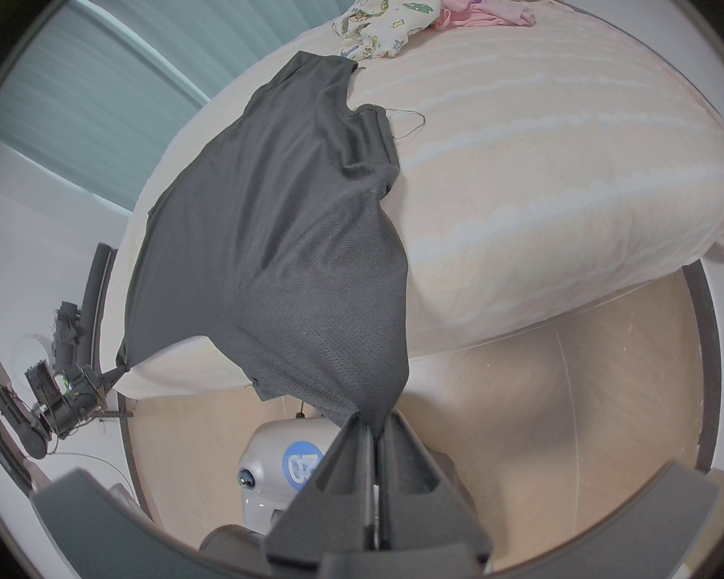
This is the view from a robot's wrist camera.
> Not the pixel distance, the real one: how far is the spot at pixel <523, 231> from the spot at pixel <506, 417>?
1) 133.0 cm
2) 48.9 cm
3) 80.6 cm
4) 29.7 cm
2)
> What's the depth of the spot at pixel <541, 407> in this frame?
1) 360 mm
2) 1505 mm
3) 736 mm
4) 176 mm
1)
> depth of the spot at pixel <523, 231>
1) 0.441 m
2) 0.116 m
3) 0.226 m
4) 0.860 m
2)
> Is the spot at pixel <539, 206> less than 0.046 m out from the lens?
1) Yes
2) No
2)
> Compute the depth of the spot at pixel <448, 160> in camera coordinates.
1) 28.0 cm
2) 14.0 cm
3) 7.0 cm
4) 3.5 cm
2)
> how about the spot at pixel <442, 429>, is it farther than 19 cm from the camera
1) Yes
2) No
1)
